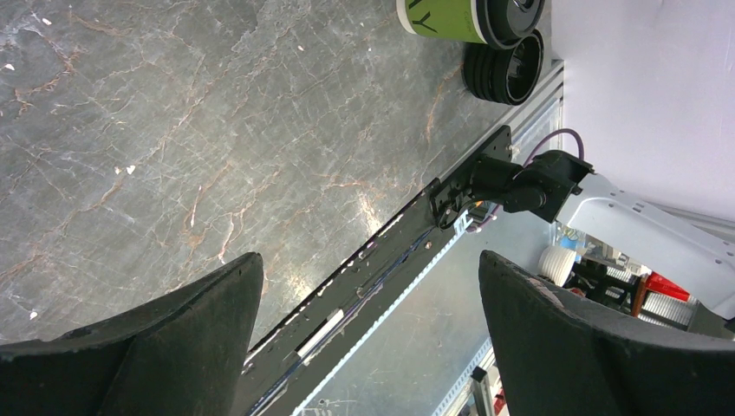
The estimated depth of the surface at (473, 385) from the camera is 813 millimeters.
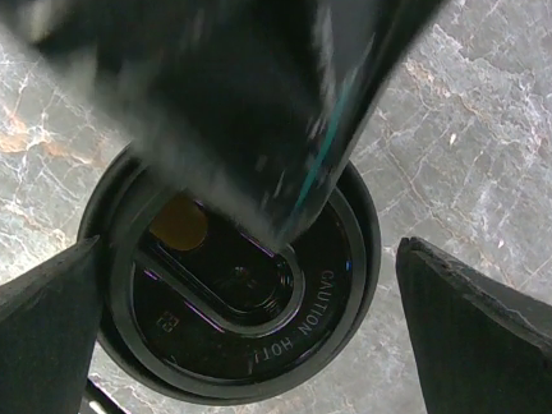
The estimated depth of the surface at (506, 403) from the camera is 87 millimeters.
